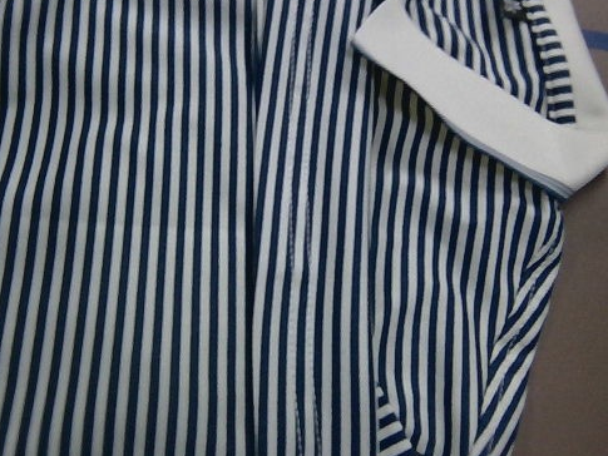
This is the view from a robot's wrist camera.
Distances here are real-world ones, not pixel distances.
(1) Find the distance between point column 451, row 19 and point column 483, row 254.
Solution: About 11.1 cm.
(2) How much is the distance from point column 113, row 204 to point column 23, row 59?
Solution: About 7.1 cm.
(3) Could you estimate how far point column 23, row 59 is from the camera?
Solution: About 22.2 cm.
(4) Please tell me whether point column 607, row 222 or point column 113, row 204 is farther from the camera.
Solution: Point column 607, row 222.
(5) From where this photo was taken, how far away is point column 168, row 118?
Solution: About 22.7 cm.
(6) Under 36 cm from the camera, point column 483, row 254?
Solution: Yes.
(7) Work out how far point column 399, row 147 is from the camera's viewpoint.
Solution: About 24.4 cm.
